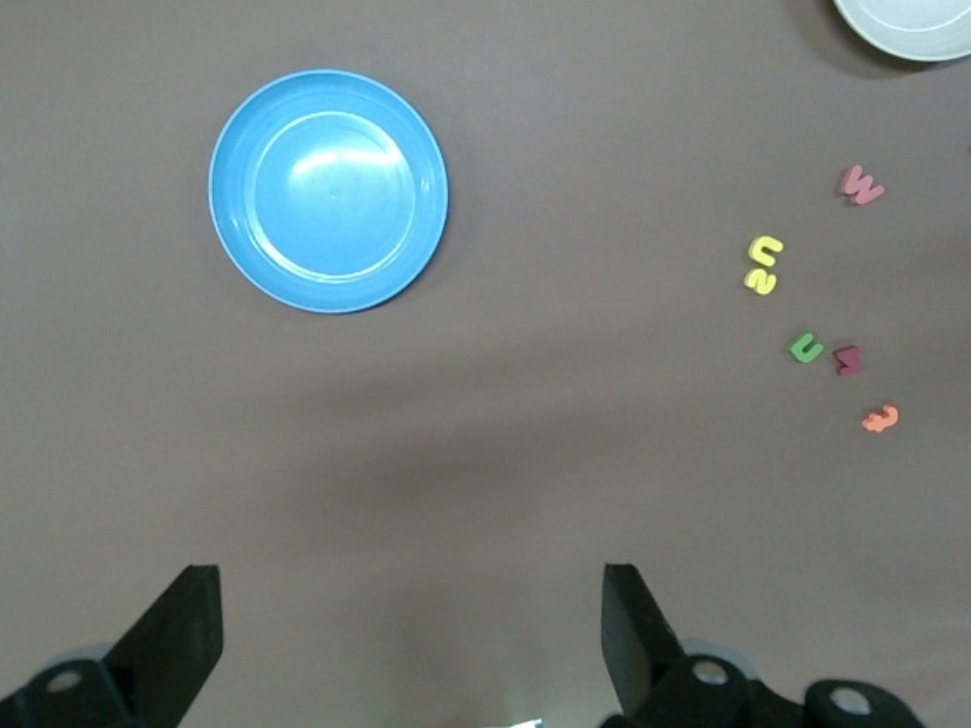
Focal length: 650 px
The blue plate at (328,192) — depth? 55.0 cm.
Side offset from my fingertips to the blue plate? Left 9.8 cm.
how far up or down should you move the gripper, in its own frame, to line up on the blue plate? Up 14.8 cm.
